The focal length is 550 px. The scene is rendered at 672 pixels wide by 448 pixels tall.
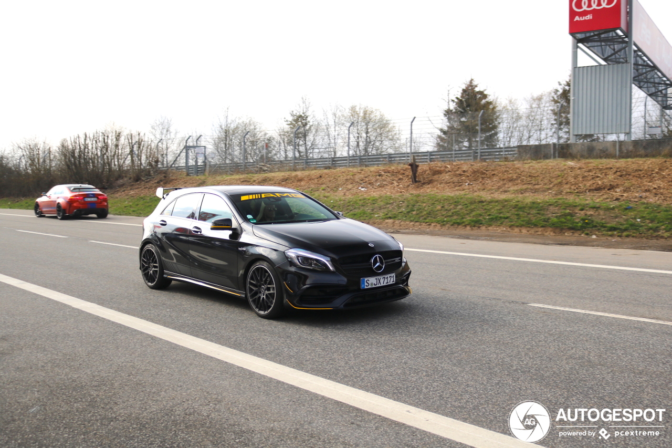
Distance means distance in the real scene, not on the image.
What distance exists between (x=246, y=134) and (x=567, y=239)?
23886mm

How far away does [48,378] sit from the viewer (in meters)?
4.34

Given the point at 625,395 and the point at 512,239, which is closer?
the point at 625,395

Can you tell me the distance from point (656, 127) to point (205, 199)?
68.5 ft

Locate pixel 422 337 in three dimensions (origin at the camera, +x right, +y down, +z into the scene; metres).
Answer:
(0.83, 1.09, 5.27)

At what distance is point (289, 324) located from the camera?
5855mm

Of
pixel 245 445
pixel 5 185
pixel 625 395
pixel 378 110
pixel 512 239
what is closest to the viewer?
pixel 245 445

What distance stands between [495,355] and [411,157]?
21816mm

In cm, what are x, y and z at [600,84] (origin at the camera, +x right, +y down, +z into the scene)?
(1208, -635, 2505)

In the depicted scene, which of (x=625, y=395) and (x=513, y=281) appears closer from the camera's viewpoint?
(x=625, y=395)

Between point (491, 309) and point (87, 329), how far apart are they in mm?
4465

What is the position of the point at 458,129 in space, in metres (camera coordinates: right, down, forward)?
(5.80, -4.49, 26.08)

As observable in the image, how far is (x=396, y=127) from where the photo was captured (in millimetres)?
27734

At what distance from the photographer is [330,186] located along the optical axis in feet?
84.5

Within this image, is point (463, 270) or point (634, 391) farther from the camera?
point (463, 270)

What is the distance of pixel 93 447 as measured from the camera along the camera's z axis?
319 centimetres

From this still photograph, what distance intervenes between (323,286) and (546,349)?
2180 millimetres

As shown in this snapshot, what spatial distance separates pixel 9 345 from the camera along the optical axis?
5270 mm

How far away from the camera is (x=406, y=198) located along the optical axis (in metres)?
20.5

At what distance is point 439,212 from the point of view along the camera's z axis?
18.2 metres

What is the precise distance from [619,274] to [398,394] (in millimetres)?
6248

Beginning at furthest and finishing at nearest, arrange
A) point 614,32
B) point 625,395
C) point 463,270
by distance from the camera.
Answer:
point 614,32, point 463,270, point 625,395

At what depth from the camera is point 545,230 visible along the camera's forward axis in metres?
14.9
